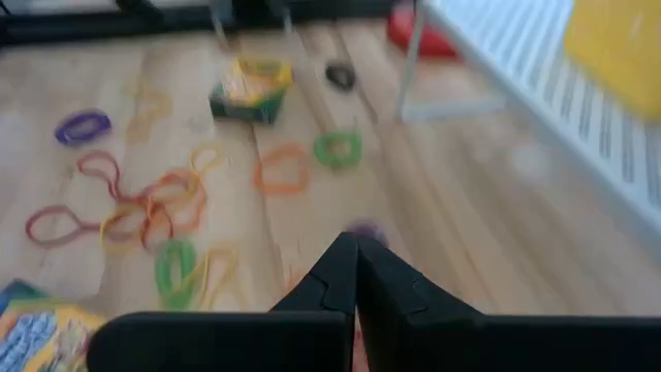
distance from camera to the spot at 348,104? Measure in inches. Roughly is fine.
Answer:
17in
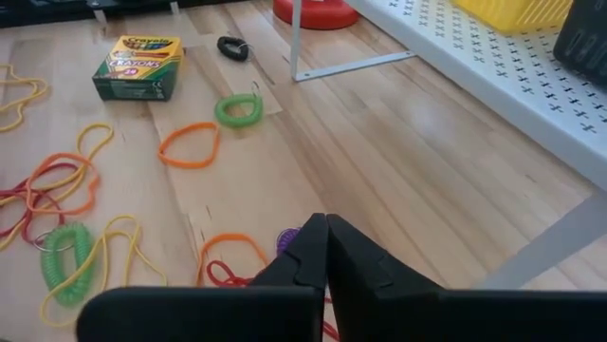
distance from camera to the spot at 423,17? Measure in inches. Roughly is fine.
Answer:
8in
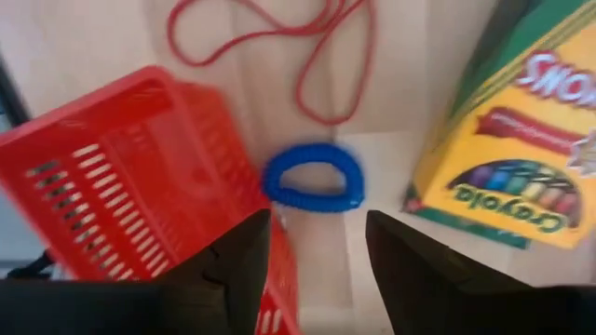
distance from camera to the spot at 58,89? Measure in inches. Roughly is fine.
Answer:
7in
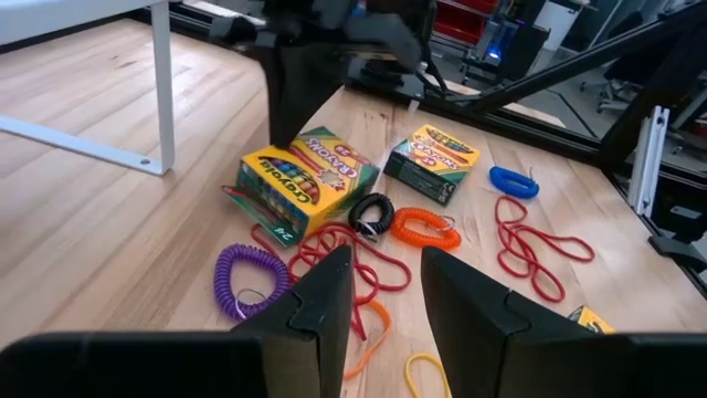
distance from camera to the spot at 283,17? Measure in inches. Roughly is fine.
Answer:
10in
